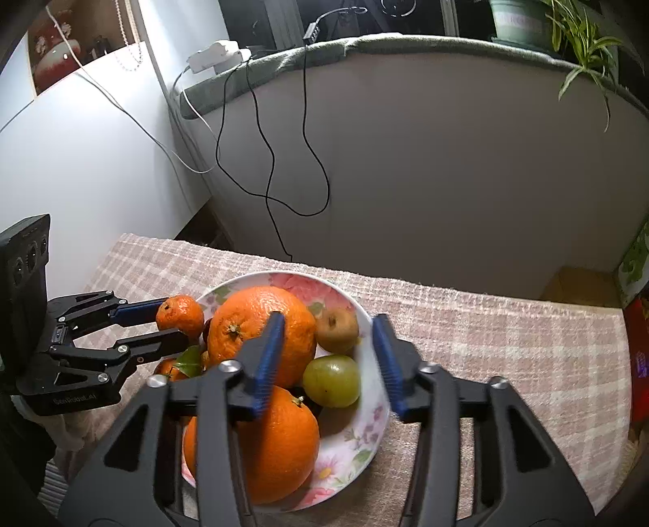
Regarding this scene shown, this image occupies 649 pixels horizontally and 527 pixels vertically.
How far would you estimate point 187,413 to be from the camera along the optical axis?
0.206 ft

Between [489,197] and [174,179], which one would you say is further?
[174,179]

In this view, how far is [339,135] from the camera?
1.363 feet

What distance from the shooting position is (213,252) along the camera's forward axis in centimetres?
29.0

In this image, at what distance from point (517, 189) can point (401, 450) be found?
17.93 inches

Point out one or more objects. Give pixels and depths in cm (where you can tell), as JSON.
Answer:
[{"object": "green fruit", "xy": [333, 381], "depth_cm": 12.2}, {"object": "rough-skinned orange", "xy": [259, 324]}, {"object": "smooth orange", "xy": [280, 442], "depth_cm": 8.1}, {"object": "floral plate", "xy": [357, 437], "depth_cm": 11.2}, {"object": "brown fruit", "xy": [336, 328], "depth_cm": 13.6}]

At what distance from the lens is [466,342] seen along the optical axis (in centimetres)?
15.8

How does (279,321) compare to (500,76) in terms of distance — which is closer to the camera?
(279,321)

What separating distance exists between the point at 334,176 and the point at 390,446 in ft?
1.53

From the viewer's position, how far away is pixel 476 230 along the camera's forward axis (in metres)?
0.46

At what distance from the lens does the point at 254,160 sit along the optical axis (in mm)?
515

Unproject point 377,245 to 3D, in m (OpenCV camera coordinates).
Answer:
(0.125, -0.025, 0.595)

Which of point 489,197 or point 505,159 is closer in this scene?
point 505,159

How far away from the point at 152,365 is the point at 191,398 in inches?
7.74

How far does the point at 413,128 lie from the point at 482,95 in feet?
0.44

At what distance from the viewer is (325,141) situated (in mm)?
433

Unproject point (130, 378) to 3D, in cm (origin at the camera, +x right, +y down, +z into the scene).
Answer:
(-21.0, 13.2, 18.3)

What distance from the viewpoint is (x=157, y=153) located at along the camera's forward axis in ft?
1.55
